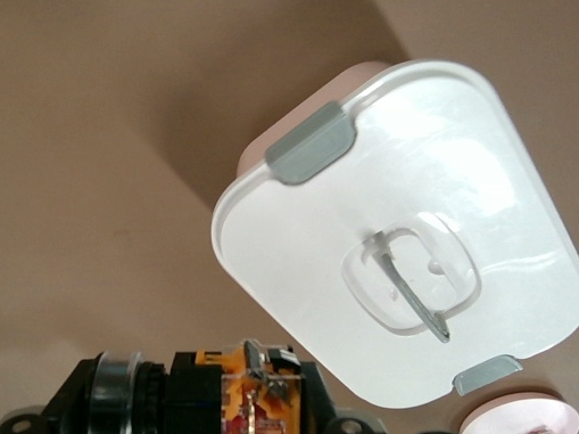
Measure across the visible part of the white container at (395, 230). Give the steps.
Actual size ≈ 23.6 cm
Edges: (262, 306), (534, 169)
Apparent size = √((534 - 262)² + (306 - 169)²) = 305 px
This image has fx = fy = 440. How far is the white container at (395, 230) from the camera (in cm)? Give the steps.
Depth = focal length × actual size / apparent size = 440 × 23.6 / 305 = 34.0 cm
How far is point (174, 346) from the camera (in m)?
0.63
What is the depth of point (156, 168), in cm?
48.8
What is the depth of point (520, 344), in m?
0.42
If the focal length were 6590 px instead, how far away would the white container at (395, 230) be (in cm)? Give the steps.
Depth = focal length × actual size / apparent size = 6590 × 23.6 / 305 = 509.9 cm
